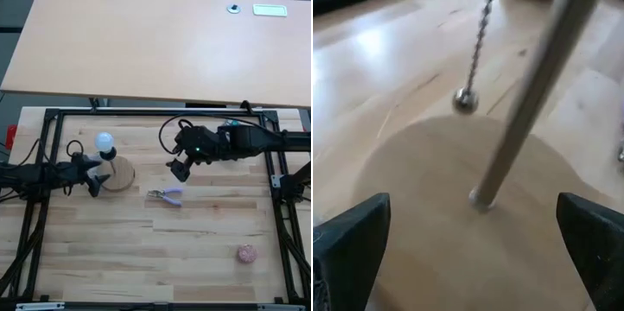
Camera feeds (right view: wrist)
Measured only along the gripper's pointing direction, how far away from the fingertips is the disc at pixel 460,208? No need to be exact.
About 7 centimetres
